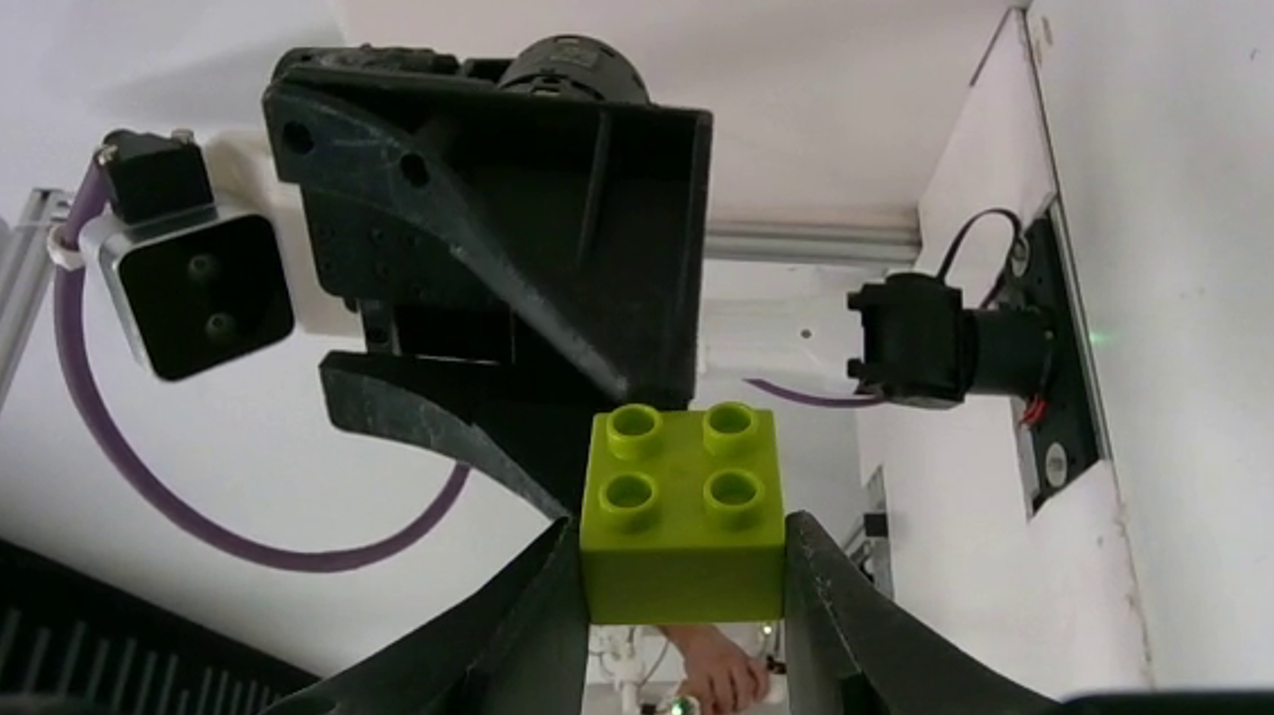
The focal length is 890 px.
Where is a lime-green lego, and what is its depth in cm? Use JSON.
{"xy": [684, 510], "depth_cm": 14.4}
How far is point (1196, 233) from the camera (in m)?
0.466
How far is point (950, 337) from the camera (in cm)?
59.6
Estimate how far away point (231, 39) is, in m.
0.777
